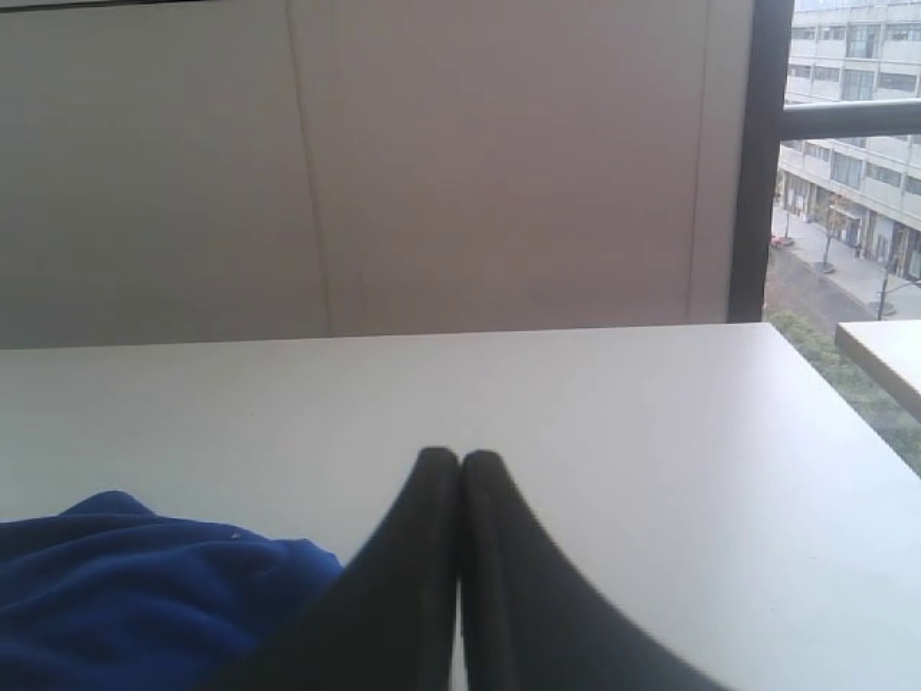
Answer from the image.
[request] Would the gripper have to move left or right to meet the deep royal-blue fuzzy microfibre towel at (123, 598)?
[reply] Left.
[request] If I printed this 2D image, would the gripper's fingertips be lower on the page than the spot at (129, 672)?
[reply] No.
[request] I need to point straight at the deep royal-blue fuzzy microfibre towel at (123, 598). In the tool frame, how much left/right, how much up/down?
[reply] Left by 18.2 centimetres, down by 21.3 centimetres.
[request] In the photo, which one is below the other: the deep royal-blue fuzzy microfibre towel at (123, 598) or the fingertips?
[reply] The deep royal-blue fuzzy microfibre towel at (123, 598).
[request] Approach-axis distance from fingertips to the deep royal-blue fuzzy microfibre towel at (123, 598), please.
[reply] 21.7 centimetres.
